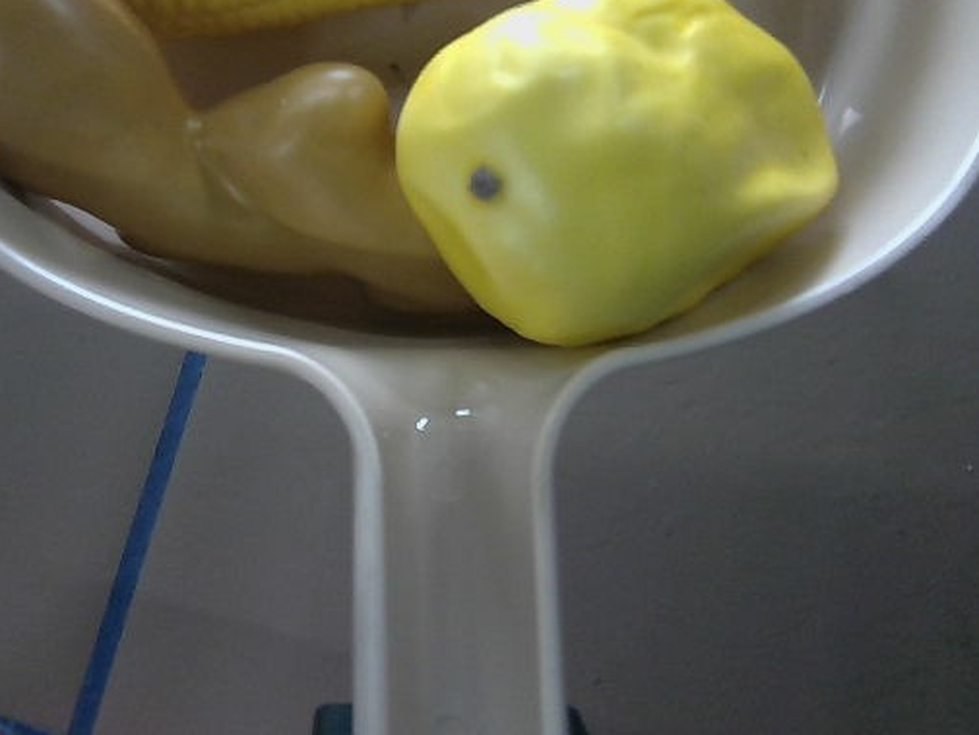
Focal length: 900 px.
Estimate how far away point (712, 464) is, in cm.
43.2
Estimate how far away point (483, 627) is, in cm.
13.6
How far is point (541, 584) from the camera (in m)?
0.136
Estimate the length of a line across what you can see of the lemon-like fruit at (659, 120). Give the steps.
Physical size ≈ 7.7 cm
Edges: (441, 252), (783, 47)
Size in pixels = √((783 - 441)² + (252 - 47)²) = 399 px
